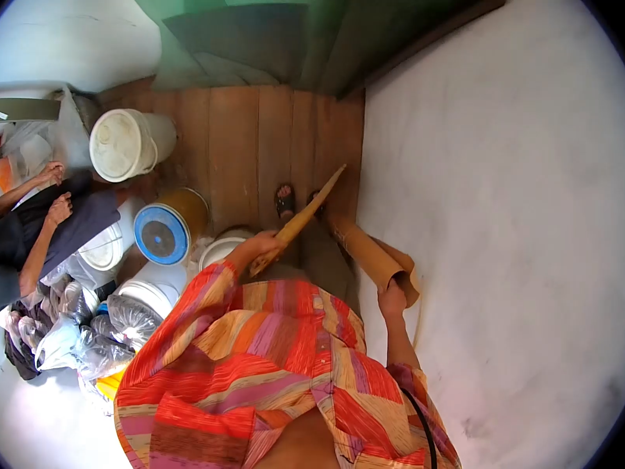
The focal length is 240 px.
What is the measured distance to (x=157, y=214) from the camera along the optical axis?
0.868m

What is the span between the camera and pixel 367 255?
2.611 feet

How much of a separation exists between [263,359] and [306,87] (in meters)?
1.108

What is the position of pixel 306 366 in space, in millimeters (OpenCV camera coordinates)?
(-5, 146, 238)

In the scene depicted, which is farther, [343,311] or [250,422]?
[343,311]

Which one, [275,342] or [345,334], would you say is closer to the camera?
[275,342]

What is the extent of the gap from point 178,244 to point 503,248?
3.660 feet

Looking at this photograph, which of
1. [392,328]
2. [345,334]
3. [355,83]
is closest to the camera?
[345,334]

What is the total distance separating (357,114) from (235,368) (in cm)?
119.3

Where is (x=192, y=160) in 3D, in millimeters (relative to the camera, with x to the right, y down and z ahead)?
(-617, -389, 1093)

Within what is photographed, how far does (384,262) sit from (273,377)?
57.5 cm

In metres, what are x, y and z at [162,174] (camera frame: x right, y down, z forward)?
(-0.803, -0.328, 1.084)

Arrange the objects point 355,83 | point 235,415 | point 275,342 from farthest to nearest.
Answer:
point 355,83, point 275,342, point 235,415

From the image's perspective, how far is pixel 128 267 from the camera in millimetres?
1277

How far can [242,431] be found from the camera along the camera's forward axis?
0.416ft

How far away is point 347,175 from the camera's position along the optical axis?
3.891 ft

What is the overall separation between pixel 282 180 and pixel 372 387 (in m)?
1.065

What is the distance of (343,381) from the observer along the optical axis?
23.3cm

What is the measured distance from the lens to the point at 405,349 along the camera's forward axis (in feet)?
1.536

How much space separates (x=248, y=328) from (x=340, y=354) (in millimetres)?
125

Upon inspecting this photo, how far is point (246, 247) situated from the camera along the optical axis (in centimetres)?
53.6

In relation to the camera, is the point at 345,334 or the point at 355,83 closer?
the point at 345,334

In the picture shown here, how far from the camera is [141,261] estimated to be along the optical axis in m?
1.278
